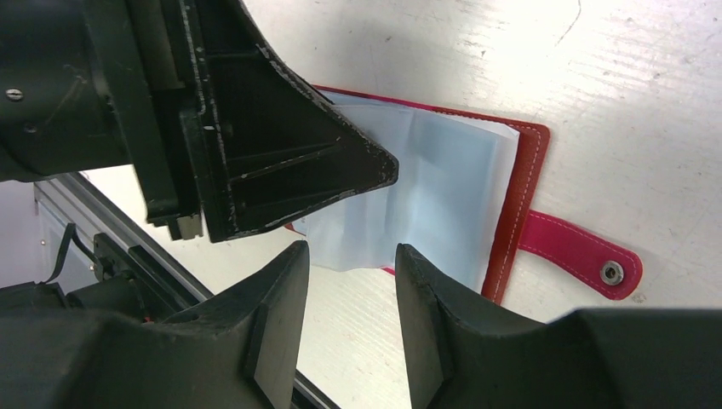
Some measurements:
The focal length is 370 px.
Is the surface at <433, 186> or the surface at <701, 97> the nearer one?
The surface at <701, 97>.
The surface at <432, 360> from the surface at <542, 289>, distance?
About 14.0 cm.
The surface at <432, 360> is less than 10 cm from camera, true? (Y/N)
Y.
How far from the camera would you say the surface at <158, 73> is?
About 11.4 cm.
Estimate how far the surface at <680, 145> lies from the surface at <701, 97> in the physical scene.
About 1.9 cm.
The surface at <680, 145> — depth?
About 14.8 cm.
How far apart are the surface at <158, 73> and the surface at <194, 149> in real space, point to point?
About 2.5 cm.
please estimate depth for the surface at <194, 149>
About 11.9 cm.
